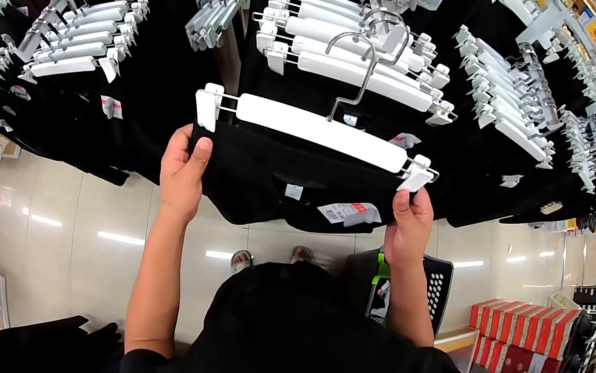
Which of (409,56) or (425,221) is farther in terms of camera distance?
(409,56)

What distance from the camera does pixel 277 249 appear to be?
1336 mm

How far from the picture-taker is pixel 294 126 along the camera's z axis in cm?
27.7

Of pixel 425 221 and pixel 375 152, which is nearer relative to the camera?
pixel 375 152

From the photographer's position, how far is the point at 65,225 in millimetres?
1135

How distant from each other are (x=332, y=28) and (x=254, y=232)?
1.164 metres

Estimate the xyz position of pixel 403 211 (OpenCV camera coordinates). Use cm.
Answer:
(13.6, 3.1, 31.0)

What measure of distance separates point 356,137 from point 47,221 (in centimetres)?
194.0

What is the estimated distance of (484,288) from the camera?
1611mm

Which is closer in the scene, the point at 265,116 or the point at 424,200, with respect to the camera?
the point at 265,116

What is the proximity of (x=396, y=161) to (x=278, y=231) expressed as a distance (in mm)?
1126

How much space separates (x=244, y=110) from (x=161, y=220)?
0.560 ft

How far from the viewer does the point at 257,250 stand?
1.337 metres

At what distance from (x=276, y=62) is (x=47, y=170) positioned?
5.657 feet

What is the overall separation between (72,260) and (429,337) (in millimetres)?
1894

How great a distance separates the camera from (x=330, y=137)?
0.918ft

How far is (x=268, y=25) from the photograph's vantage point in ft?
1.042

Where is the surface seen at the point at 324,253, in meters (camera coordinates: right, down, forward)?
(0.147, 0.356, 1.338)

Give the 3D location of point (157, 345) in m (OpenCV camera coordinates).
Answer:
(-0.187, 0.221, 0.263)

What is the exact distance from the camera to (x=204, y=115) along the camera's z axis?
0.282 m

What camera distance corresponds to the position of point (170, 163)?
0.938 feet
